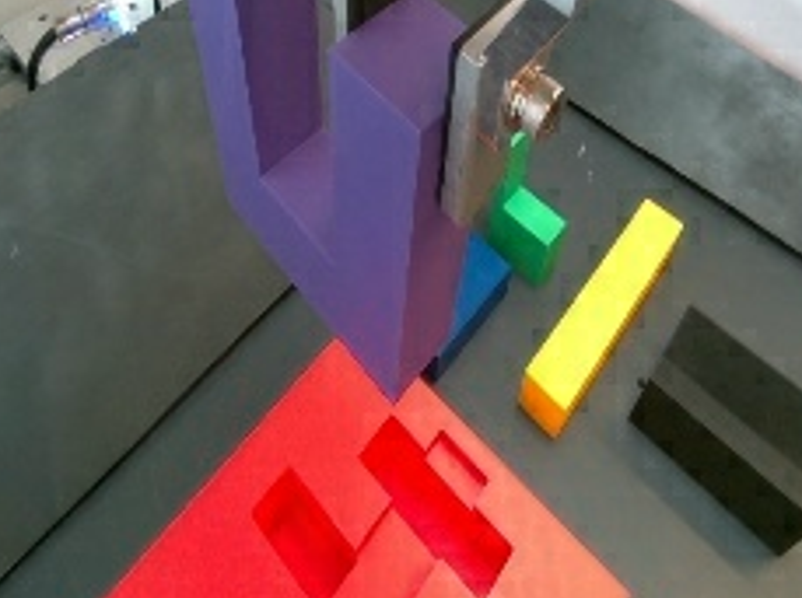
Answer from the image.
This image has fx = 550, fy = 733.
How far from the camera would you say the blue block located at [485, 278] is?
47.6 centimeters
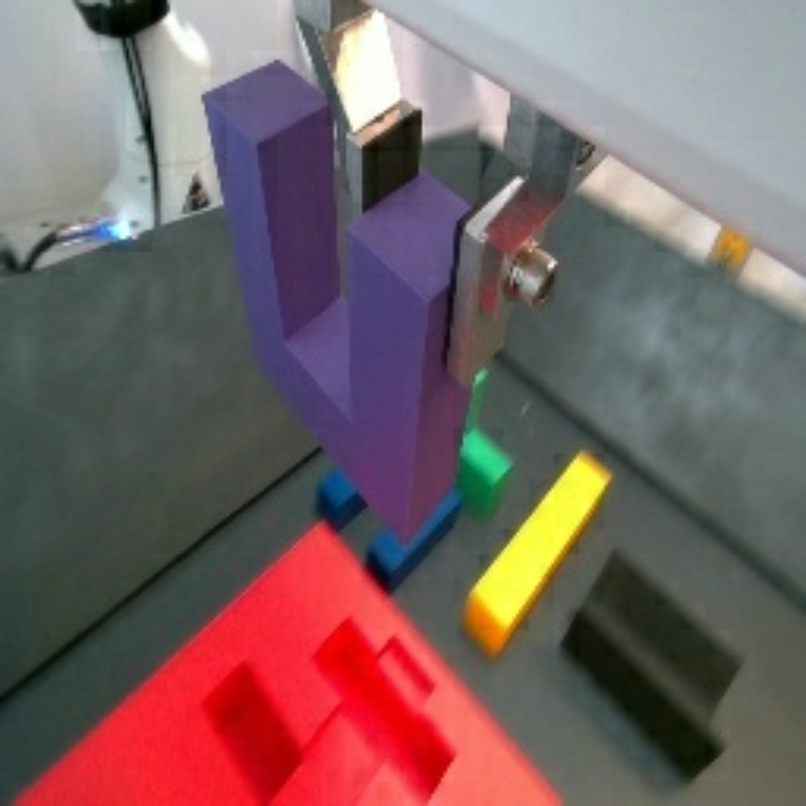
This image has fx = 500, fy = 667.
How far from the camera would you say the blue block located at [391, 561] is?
42.9 centimeters
